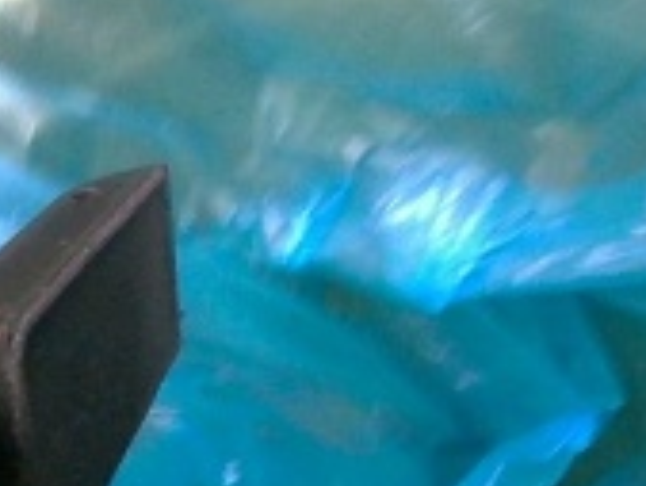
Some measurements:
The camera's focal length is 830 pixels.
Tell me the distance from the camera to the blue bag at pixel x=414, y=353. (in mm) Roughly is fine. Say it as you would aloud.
Two hundred nineteen millimetres

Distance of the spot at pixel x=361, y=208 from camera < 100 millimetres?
No

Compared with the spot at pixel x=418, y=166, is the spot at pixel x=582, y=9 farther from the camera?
No

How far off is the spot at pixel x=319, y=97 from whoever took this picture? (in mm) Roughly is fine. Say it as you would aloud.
One hundred eighty-seven millimetres

